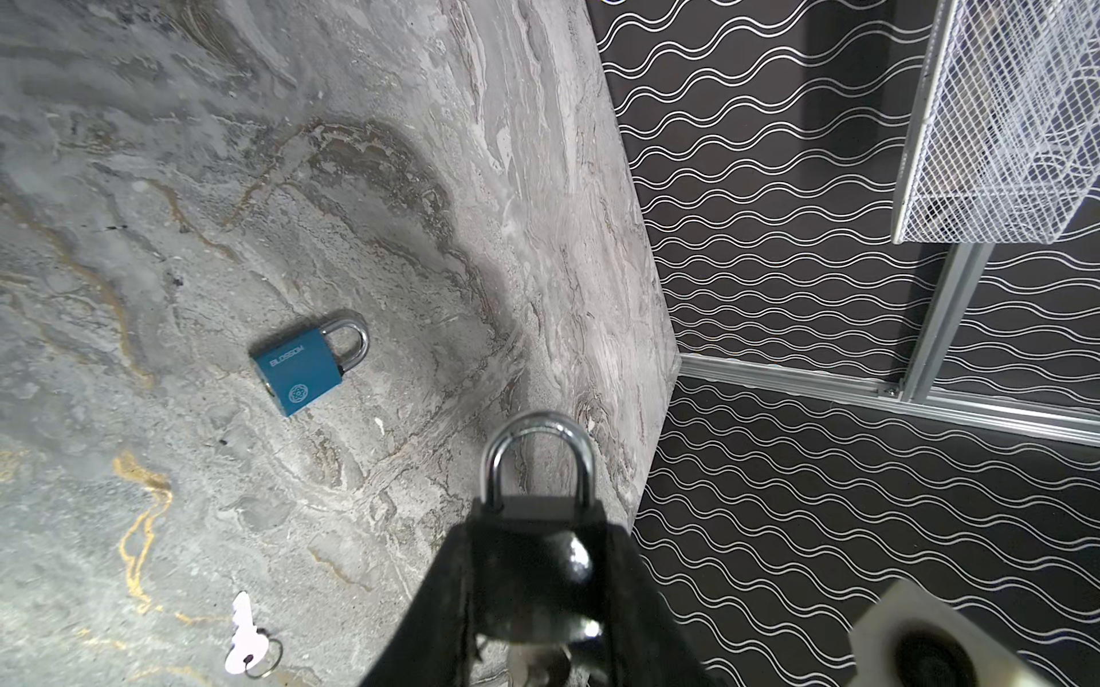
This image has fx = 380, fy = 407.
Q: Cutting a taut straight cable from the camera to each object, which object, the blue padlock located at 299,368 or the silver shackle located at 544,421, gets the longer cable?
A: the blue padlock
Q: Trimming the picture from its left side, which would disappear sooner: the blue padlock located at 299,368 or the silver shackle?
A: the blue padlock
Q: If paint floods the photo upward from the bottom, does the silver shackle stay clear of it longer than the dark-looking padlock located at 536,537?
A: yes
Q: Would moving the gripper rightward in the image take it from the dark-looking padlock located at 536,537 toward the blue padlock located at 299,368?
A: no
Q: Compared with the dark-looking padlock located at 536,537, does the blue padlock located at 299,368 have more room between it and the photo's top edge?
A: no
